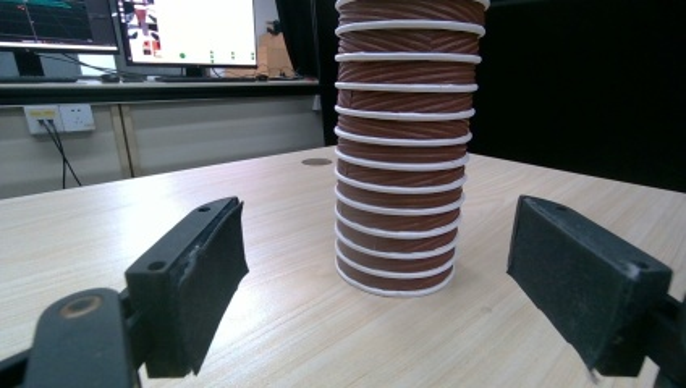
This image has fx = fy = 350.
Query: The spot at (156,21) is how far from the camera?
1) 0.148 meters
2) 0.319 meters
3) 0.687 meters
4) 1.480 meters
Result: 4
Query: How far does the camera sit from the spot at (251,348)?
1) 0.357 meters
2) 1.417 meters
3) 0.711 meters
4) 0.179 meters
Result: 4
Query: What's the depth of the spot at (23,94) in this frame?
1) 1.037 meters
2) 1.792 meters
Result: 1
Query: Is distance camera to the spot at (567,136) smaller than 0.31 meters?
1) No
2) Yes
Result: 1
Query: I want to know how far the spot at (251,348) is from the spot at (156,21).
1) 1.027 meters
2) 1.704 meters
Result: 2
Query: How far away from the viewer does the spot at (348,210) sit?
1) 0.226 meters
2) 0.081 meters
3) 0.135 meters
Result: 1
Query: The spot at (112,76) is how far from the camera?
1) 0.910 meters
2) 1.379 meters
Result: 2
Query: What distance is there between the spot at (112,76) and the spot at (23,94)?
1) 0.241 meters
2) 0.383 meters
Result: 2
